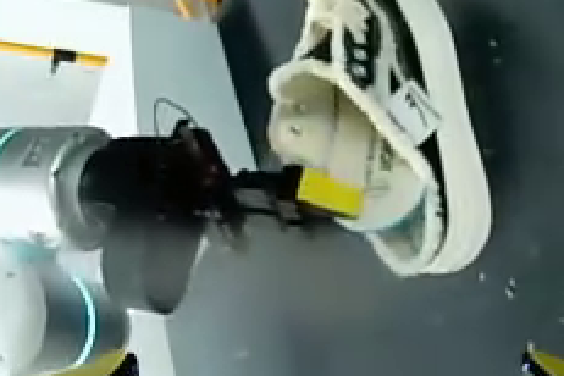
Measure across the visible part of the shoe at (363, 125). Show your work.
True size ≈ 13.2 cm
Edges: (274, 148), (463, 101)
Size in pixels = √((463 - 274)² + (148 - 101)²) = 195 px
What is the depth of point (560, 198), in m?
0.283
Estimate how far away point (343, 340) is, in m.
0.435
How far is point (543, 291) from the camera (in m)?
0.285
